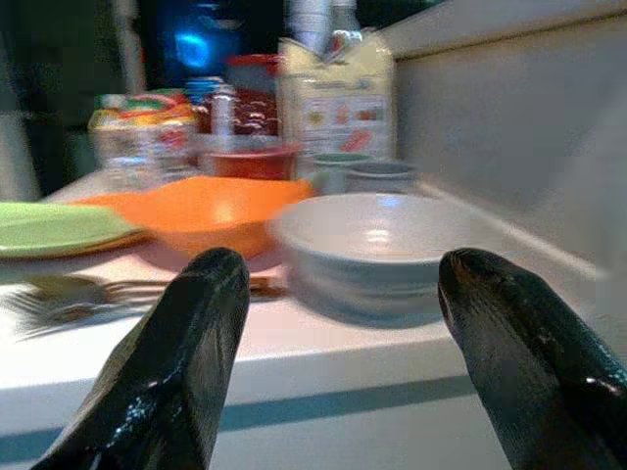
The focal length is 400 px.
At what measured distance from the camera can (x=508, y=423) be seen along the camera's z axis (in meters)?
0.07

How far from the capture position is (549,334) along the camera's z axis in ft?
0.21

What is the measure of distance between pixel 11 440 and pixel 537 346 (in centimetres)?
30.8

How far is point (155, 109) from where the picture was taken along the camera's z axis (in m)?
0.68

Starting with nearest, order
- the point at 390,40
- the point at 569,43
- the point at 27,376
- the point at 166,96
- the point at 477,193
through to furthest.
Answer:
the point at 27,376 < the point at 569,43 < the point at 477,193 < the point at 390,40 < the point at 166,96

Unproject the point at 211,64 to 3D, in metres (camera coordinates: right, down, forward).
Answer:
(-0.195, -0.312, 0.744)

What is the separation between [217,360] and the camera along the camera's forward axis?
0.255 ft

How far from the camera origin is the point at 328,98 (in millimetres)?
549

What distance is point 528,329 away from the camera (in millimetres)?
66

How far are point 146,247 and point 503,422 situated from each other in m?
0.41

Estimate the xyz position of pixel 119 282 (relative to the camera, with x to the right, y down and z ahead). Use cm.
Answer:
(-16.0, 4.4, 32.2)

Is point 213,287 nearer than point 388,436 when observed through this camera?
Yes

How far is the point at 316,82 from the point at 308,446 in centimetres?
44.1

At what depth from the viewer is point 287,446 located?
0.29 meters

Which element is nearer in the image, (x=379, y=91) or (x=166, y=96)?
(x=379, y=91)

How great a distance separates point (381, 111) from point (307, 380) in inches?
16.77

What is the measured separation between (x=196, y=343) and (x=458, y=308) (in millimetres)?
60

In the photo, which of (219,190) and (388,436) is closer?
(388,436)

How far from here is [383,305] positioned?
0.868 feet

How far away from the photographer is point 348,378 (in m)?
0.26

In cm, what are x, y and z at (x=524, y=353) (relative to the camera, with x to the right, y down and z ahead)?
(3.5, 2.1, 6.6)

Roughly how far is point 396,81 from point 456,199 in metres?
0.24

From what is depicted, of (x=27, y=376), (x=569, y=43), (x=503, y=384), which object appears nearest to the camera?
(x=503, y=384)
